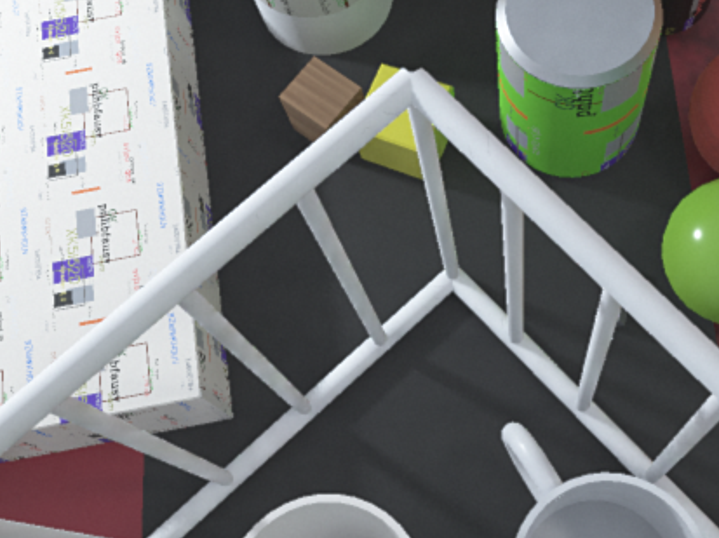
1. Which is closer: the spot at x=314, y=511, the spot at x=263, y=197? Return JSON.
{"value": "spot at x=263, y=197"}
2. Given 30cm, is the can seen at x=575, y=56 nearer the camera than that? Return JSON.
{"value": false}
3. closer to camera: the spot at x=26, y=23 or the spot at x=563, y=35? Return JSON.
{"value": "spot at x=563, y=35"}
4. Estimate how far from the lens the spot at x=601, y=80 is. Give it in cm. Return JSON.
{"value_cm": 45.0}
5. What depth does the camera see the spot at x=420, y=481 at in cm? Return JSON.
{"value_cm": 51.7}
